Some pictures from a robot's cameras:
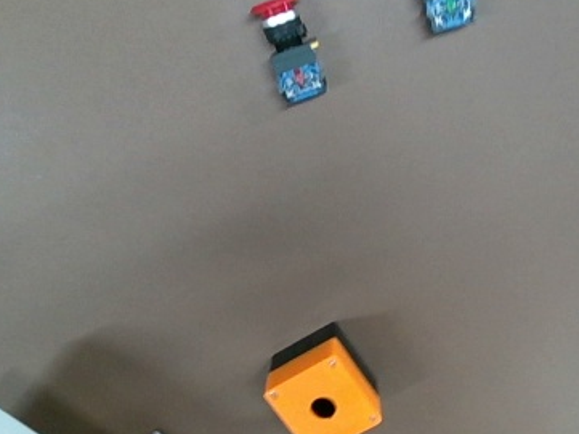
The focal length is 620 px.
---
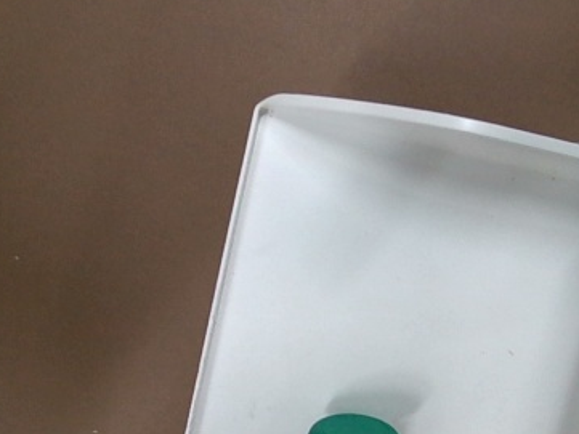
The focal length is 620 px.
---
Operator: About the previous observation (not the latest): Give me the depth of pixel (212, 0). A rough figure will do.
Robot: about 0.49 meters
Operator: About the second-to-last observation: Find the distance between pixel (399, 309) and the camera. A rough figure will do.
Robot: about 0.56 meters
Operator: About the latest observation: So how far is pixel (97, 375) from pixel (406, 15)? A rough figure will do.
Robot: about 0.27 meters
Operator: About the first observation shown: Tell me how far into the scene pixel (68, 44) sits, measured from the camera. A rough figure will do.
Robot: about 0.51 meters
